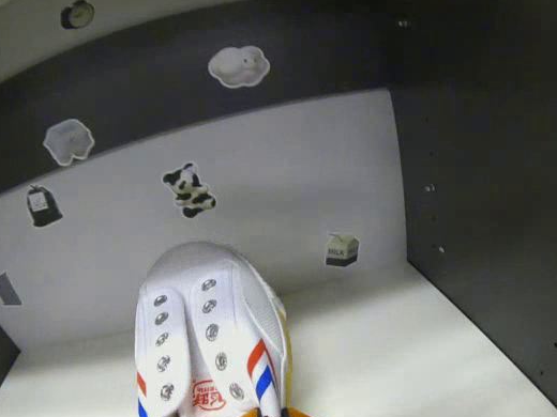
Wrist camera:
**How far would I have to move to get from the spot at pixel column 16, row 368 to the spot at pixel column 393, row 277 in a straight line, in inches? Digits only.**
18.7

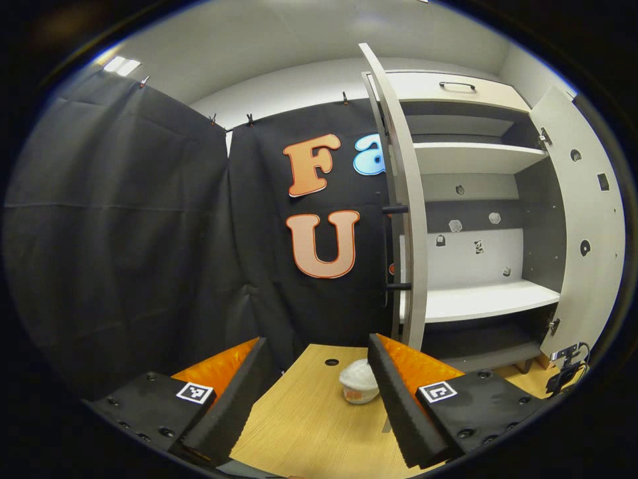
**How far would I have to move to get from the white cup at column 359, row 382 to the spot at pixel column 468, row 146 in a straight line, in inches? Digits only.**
31.8

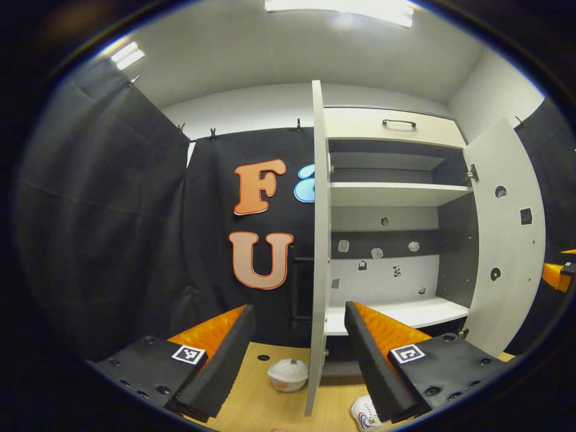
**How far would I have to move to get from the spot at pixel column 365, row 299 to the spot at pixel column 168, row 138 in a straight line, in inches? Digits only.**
51.4

